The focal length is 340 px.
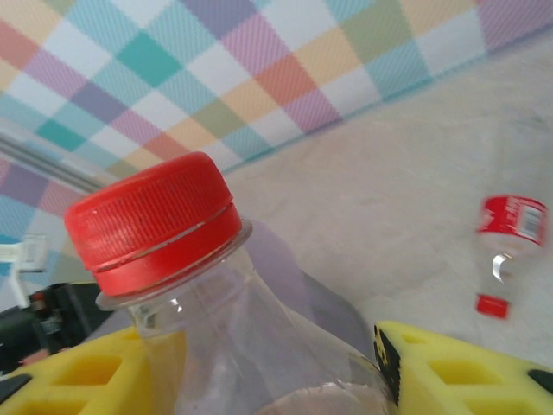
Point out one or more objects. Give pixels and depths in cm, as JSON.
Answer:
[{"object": "red cap", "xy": [151, 220], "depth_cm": 6.5}, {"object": "red-labelled bottle", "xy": [511, 223], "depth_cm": 35.6}]

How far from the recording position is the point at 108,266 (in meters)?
0.07

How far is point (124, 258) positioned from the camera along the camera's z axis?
6.5 cm

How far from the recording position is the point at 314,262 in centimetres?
56.4

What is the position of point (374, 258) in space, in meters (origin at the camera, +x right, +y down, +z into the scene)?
(0.151, 0.074, 0.502)

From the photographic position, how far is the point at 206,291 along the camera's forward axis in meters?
0.07

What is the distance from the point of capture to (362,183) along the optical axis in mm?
573

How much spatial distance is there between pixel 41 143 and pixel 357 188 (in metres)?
0.76

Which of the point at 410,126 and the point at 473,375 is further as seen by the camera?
the point at 410,126

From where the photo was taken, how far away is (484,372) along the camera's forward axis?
0.07 metres

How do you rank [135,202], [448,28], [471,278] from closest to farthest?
1. [135,202]
2. [471,278]
3. [448,28]

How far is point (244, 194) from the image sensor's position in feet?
2.48

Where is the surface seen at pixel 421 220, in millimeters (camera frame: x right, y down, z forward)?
(213, 16, 484)

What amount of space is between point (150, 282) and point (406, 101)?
618mm

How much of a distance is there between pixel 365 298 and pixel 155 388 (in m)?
0.45

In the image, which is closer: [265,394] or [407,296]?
[265,394]

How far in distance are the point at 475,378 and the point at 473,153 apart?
48.8cm

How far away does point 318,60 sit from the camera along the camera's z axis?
1.906 ft
